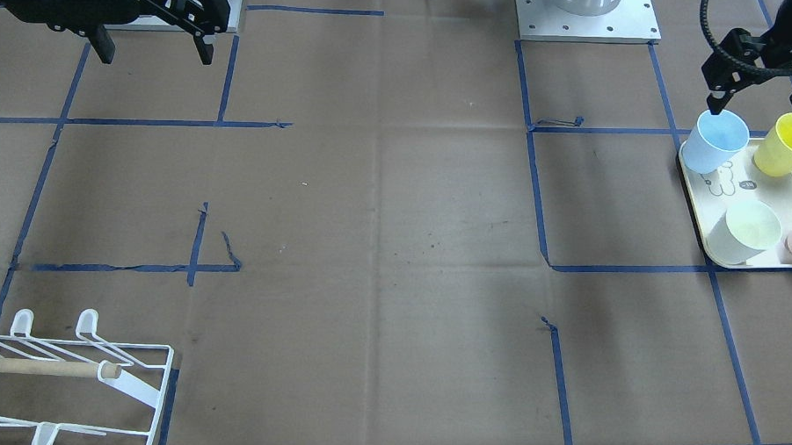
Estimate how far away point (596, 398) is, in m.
0.779
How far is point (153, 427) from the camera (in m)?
0.732
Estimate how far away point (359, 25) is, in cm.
108.0
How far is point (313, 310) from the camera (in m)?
0.820
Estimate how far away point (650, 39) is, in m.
1.086
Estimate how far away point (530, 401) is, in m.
0.774
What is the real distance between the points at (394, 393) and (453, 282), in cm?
16.7
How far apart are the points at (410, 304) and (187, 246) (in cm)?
32.3
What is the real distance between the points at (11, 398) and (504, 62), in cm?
84.6
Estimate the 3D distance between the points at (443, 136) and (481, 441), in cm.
44.8
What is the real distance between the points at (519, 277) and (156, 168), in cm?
55.7
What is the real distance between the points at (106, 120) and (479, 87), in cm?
59.4
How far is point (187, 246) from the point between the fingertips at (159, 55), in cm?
36.0
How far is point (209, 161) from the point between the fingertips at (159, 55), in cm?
36.8
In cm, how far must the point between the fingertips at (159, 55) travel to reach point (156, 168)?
38.0
